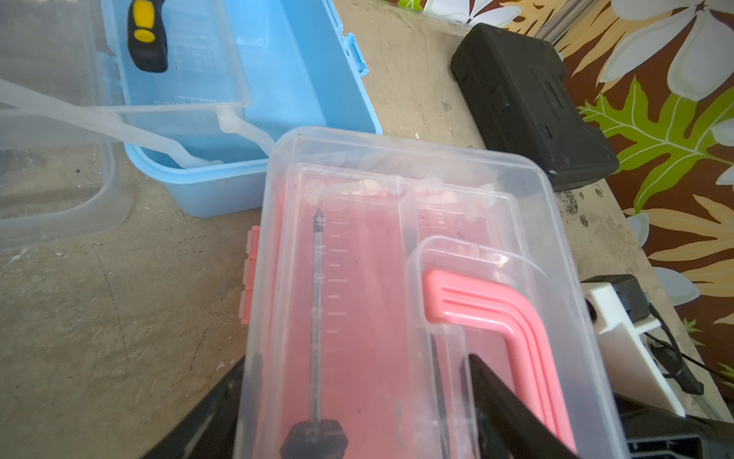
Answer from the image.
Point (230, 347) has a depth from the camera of 0.18 meters.
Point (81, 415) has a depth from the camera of 0.14 meters.
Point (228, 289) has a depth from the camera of 0.19 meters.
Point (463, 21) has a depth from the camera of 0.52 meters.
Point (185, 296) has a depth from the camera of 0.18 meters.
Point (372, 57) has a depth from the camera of 0.34 meters.
